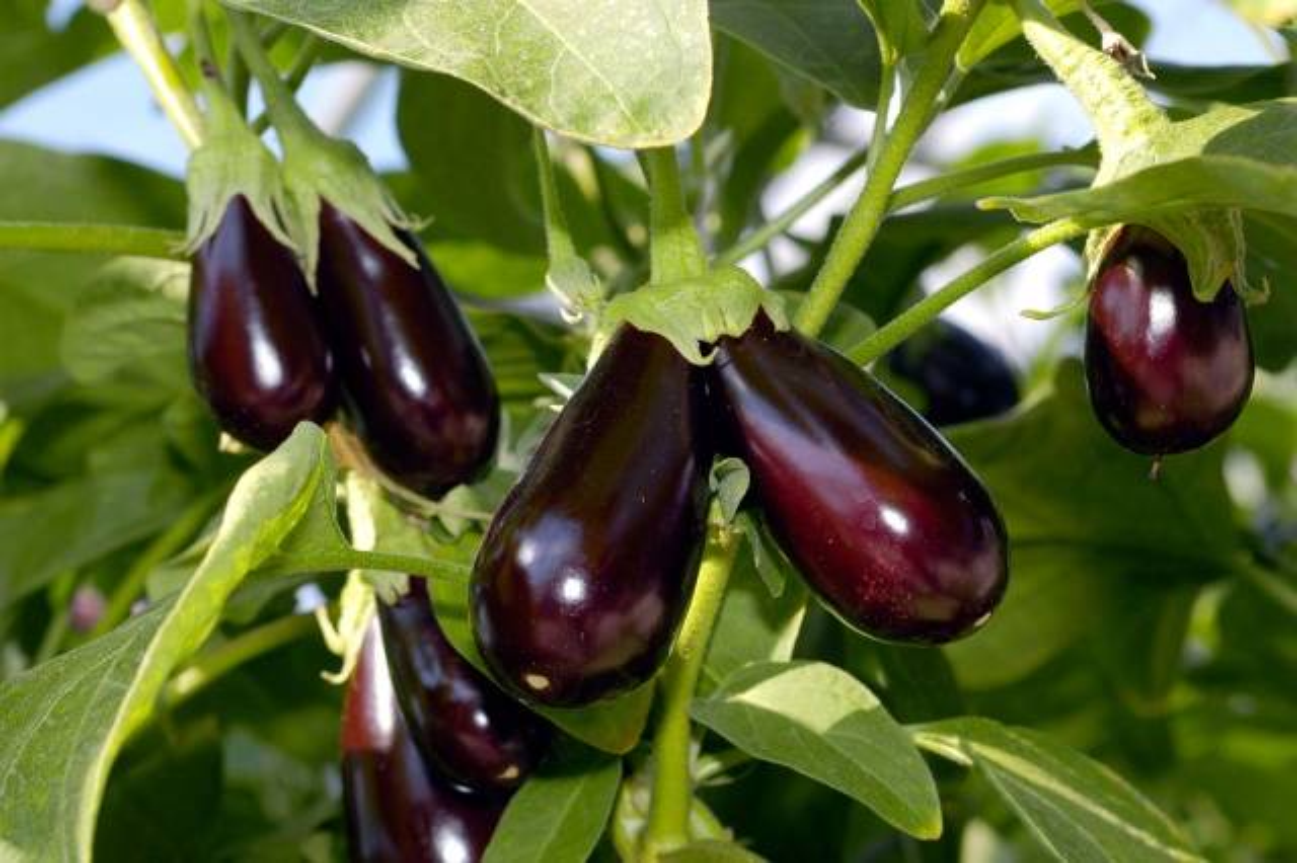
As far as I can tell, the spot at pixel (x=787, y=408) is 103.1 cm from the camera.
As far as I can tell, the large green leaf near (x=825, y=736) is 109.9 cm from the camera.
As far as I can tell, the spot at pixel (x=631, y=598) is 99.8 cm from the camera.
As far as I can tell, the small unripe eggplant near (x=598, y=533) is 100.0 cm from the camera.
As far as I can tell, the green calyx near (x=696, y=310) is 106.0 cm from the camera.
